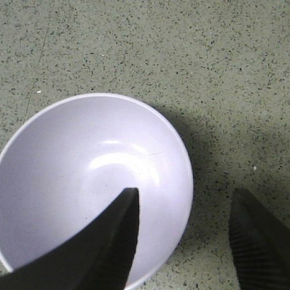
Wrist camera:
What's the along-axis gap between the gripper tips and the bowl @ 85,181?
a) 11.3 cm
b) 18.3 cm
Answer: a
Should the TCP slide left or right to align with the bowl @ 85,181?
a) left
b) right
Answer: a
